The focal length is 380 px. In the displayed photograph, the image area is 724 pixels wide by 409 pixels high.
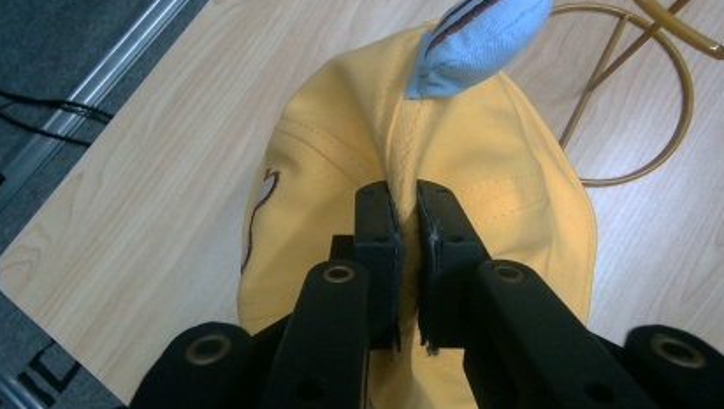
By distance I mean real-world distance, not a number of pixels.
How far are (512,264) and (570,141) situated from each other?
0.913 ft

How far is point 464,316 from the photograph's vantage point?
0.258ft

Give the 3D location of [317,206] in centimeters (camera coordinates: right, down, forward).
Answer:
(-1.7, 0.1, 14.8)

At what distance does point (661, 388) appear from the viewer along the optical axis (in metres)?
0.052

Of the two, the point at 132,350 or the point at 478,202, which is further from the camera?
the point at 132,350

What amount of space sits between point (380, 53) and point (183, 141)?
261 mm

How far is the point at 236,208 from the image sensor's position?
1.065ft

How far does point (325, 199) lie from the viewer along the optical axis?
14.7 cm

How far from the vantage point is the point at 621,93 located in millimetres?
310

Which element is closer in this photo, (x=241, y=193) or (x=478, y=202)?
(x=478, y=202)

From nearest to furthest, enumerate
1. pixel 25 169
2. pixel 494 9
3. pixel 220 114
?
pixel 494 9, pixel 220 114, pixel 25 169

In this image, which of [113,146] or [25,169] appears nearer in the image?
[113,146]

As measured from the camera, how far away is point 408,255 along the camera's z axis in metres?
0.094

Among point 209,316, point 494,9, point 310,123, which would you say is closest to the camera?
point 494,9

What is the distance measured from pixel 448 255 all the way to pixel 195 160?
308 mm

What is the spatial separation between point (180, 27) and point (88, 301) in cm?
97.3

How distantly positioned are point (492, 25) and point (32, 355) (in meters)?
1.288

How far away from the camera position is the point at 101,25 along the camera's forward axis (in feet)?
3.554

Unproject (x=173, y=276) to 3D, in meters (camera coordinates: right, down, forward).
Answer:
(-0.158, 0.060, 0.320)

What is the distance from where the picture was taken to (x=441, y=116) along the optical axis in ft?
0.434

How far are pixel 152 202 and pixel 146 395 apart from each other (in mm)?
324

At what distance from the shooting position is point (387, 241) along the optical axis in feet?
0.267

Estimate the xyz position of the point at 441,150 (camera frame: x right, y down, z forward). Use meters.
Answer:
(0.028, -0.019, 0.134)
